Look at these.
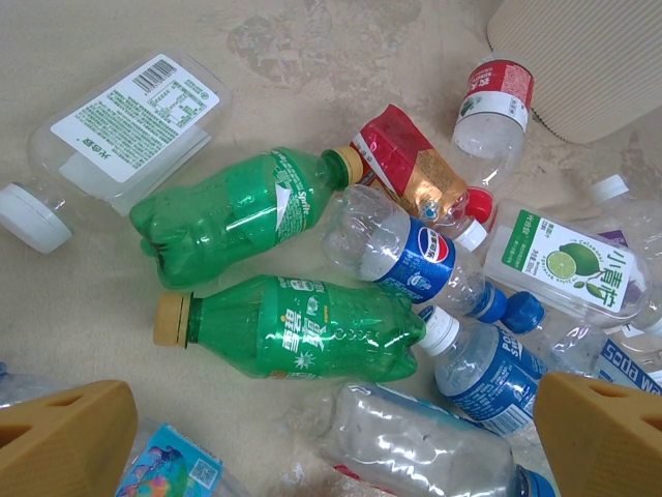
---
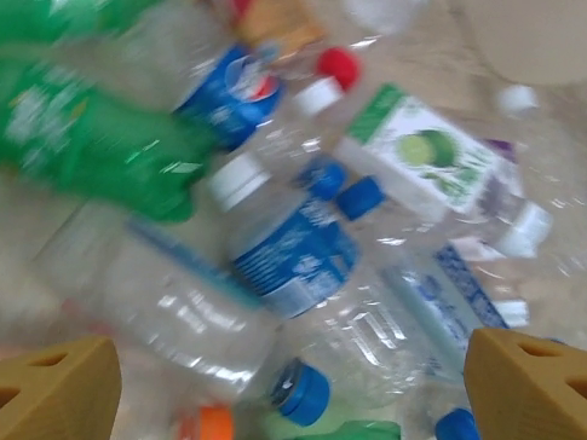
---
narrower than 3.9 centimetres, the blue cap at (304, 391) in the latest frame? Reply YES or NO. YES
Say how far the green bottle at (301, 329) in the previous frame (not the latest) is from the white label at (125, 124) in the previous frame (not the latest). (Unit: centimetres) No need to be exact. 17 centimetres
